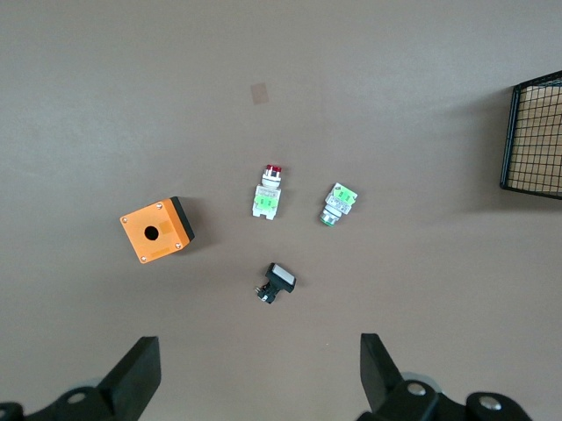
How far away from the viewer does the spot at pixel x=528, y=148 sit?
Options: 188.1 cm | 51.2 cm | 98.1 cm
51.2 cm
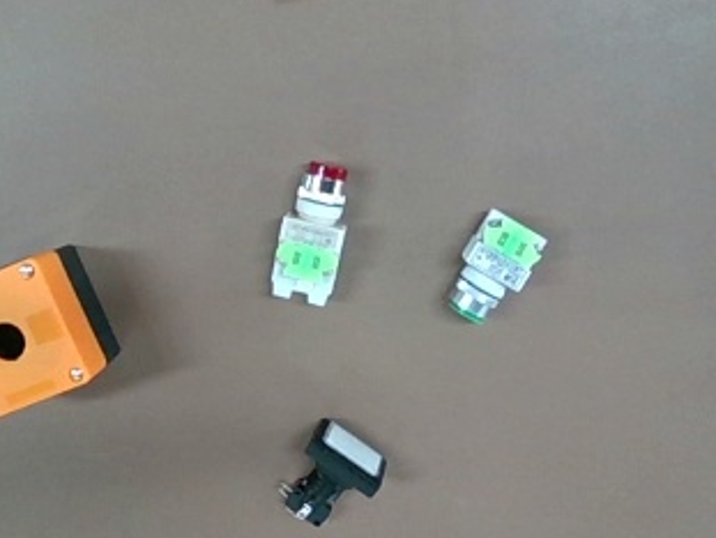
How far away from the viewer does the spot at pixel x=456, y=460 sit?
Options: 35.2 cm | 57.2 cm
57.2 cm
